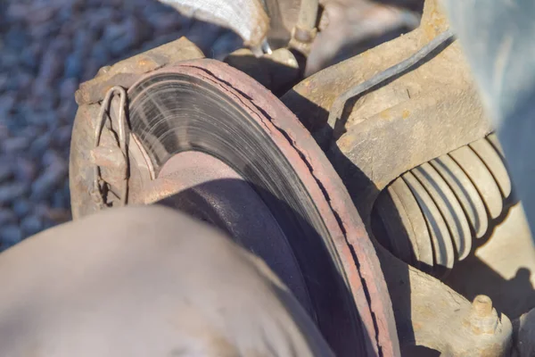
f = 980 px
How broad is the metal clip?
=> approximately 0.025 metres
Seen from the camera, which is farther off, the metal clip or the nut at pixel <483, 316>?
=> the metal clip
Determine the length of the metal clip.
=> approximately 0.098 metres
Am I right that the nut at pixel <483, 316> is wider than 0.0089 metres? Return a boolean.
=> true
